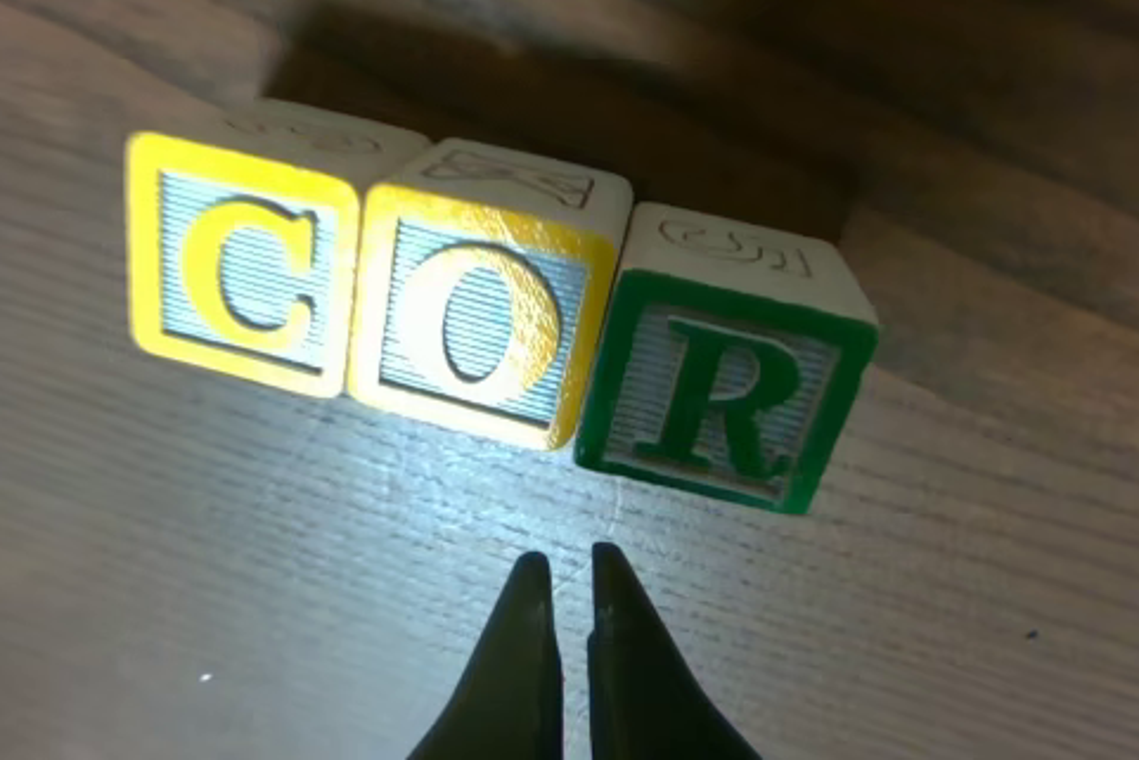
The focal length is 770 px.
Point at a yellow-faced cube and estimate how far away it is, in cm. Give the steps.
Location: (491, 219)
Edges: (359, 258), (599, 317)
Size in pixels = √((599 - 359)² + (317 - 258)²) = 247 px
Real size ≈ 2.9 cm
Depth = focal length × real size / size in pixels = 770 × 2.9 / 247 = 9.0 cm
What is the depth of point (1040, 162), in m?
0.102
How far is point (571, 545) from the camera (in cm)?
14.0
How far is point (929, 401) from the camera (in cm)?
11.8
